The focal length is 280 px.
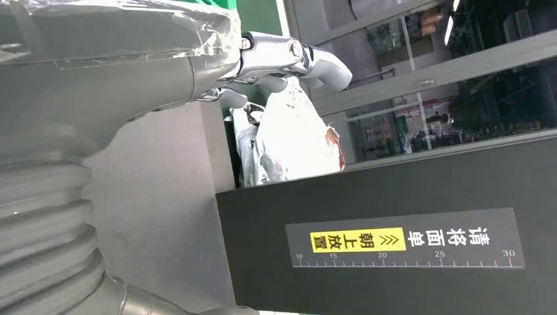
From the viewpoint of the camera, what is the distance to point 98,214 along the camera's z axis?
0.21m
